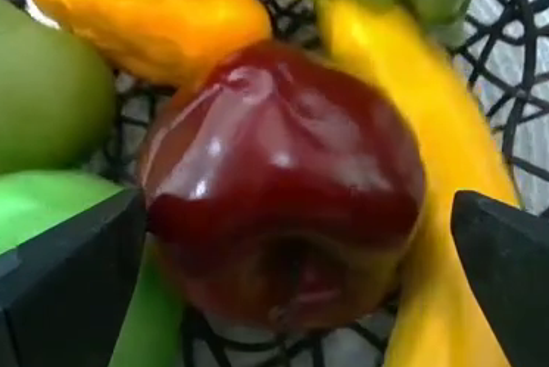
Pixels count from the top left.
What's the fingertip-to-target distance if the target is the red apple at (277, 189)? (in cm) I estimate 1.4 centimetres.
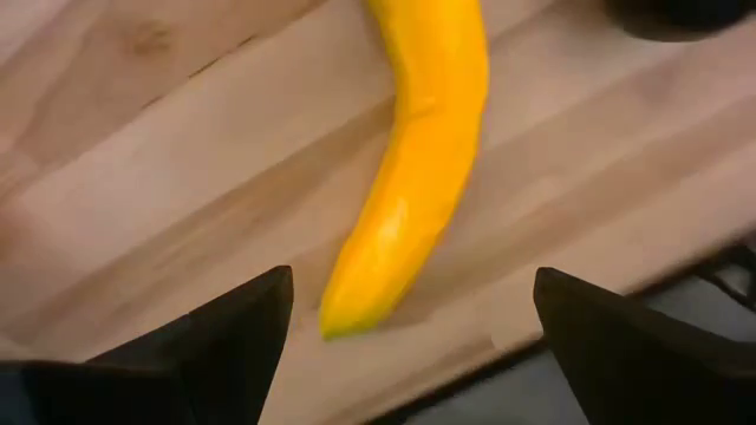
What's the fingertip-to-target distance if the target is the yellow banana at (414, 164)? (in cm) I estimate 4.8 centimetres.
